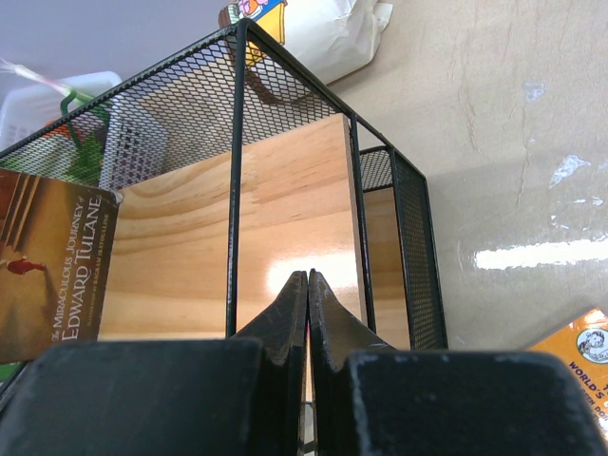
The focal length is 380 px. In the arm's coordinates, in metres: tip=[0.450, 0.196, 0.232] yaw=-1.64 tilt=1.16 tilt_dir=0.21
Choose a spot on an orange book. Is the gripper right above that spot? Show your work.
Orange book: pixel (579, 344)
Going straight down, the gripper lands at: (357, 284)
Gap right in the picture ≈ 0.096 m
Gap up in the picture ≈ -0.036 m
Picture right, in the arm's axes = (cos(yaw), sin(yaw)) = (cos(-1.64), sin(-1.64)) = (-0.069, -0.998)
Picture up, in the arm's axes = (-sin(yaw), cos(yaw)) = (0.998, -0.069)
Move = gap right × picture right + gap up × picture up = 0.096 × (-0.069, -0.998) + (-0.036) × (0.998, -0.069) = (-0.043, -0.093) m
Target = tip + move = (0.450, 0.196) + (-0.043, -0.093) = (0.407, 0.103) m
Length of the move = √((-0.043)² + (-0.093)²) = 0.102 m
Lined up (within 0.02 m)? 0.102 ≥ 0.02, so no
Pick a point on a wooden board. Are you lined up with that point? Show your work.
Wooden board: pixel (165, 294)
Going straight down, the gripper lands at: (357, 284)
Gap right in the picture ≈ -0.145 m
Gap up in the picture ≈ -0.003 m
Picture right, in the arm's axes = (cos(yaw), sin(yaw)) = (cos(-1.64), sin(-1.64)) = (-0.069, -0.998)
Picture up, in the arm's axes = (-sin(yaw), cos(yaw)) = (0.998, -0.069)
Move = gap right × picture right + gap up × picture up = -0.145 × (-0.069, -0.998) + (-0.003) × (0.998, -0.069) = (0.007, 0.145) m
Target = tip + move = (0.450, 0.196) + (0.007, 0.145) = (0.457, 0.341) m
Length of the move = √(0.007² + 0.145²) = 0.145 m
Lined up (within 0.02 m)? 0.145 ≥ 0.02, so no
